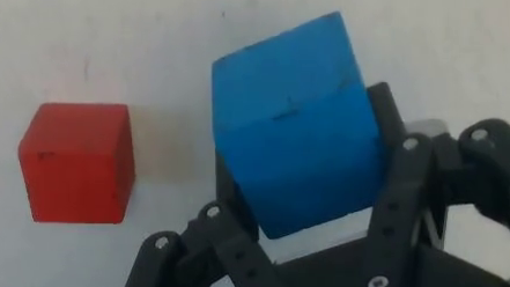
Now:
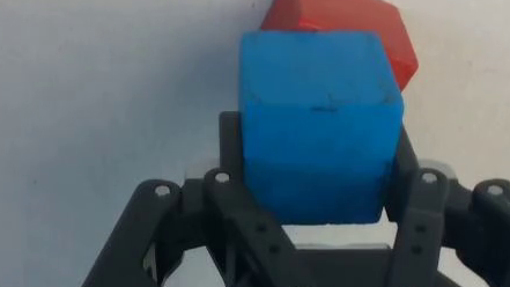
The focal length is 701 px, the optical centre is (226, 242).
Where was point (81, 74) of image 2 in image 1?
out of view
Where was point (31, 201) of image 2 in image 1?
out of view
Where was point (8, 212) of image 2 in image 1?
out of view
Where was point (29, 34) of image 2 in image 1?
out of view
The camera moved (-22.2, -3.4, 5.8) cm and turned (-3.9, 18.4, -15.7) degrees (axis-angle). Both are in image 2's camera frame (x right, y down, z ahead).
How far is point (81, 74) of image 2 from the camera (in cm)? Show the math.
Same point in image 1: out of view, so can't triangulate
Depth ≈ 32.1 cm
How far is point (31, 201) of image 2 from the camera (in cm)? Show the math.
Same point in image 1: out of view, so can't triangulate
Depth ≈ 37.3 cm
